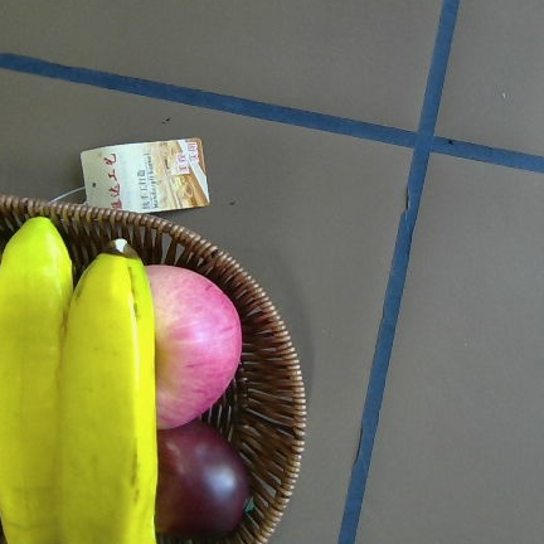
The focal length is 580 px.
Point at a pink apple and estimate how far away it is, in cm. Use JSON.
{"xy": [199, 335], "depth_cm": 28.0}
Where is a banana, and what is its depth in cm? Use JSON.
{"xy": [107, 466], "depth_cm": 24.3}
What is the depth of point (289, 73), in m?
0.362
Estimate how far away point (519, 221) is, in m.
0.364
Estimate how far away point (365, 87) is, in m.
0.363
